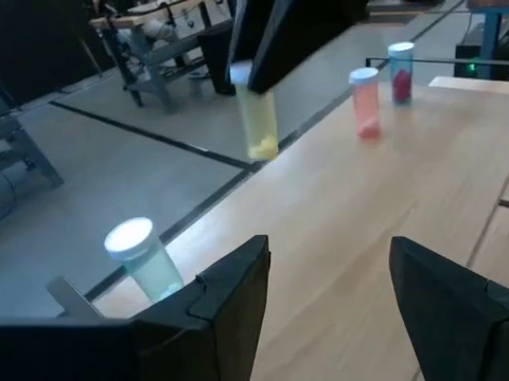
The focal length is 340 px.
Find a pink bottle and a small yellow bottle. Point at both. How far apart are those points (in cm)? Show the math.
Pink bottle: at (364, 75), depth ~ 30.8 cm
Small yellow bottle: at (256, 105), depth ~ 21.8 cm
Offset across the image ~ 9.8 cm
Depth offset = 30.8 - 21.8 = 9.0 cm
Straight-line distance = sqrt(offset across the image**2 + depth offset**2) = sqrt(9.8**2 + 9.0**2) = 13.3 cm
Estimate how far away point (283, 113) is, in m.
2.743
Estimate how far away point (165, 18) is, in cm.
306.3
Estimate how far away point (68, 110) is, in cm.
378.5
